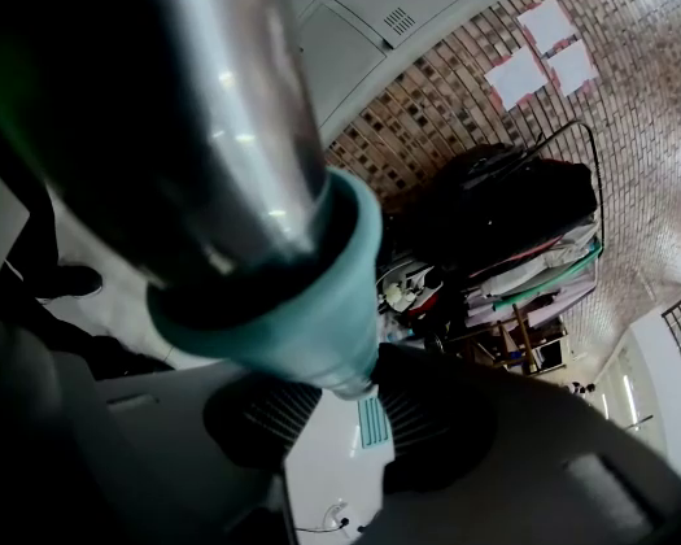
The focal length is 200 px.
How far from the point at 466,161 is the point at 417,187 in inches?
14.56

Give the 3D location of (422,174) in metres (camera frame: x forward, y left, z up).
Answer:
(0.883, -0.422, 0.499)

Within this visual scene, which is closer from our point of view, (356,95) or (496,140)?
(356,95)

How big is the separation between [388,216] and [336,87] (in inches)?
22.60

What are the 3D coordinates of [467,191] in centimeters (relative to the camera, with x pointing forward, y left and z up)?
(61.1, -47.5, 29.4)

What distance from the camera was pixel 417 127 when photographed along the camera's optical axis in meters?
0.729

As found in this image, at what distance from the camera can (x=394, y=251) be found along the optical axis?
853 millimetres

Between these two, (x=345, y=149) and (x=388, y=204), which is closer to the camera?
(x=345, y=149)

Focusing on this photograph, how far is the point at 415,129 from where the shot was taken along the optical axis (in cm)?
73.5

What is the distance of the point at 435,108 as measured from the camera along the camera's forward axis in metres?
0.644

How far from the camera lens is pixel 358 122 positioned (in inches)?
30.50

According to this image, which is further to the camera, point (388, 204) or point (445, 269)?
point (388, 204)

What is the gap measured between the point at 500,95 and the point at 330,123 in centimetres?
80.6

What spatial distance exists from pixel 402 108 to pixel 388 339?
1227 millimetres

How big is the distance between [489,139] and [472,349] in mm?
1206

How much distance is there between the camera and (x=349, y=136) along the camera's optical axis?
2.741 feet

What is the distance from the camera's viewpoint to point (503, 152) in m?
0.488

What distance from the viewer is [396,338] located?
1.110 metres

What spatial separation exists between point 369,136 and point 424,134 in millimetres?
270

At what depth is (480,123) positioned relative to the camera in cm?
62.7

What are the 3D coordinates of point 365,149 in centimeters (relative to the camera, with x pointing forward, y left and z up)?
(86.7, -12.2, 61.5)
